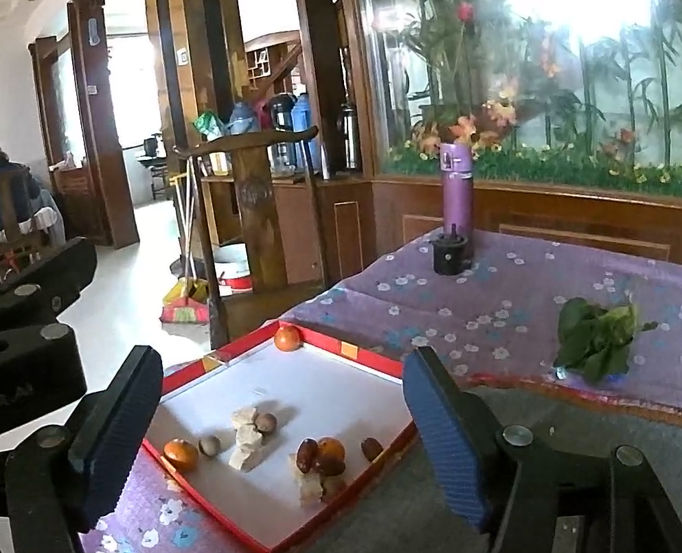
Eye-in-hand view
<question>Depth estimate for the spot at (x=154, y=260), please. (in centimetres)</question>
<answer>311.0cm</answer>
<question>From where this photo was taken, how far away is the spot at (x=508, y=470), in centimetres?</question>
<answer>8.0cm</answer>
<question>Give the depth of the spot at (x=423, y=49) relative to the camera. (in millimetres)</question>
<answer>1454mm</answer>
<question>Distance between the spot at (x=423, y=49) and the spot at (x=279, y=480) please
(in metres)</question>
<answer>1.576m</answer>
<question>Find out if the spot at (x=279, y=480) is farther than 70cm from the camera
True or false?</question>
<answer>false</answer>
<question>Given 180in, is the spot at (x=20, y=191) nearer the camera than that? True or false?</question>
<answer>true</answer>
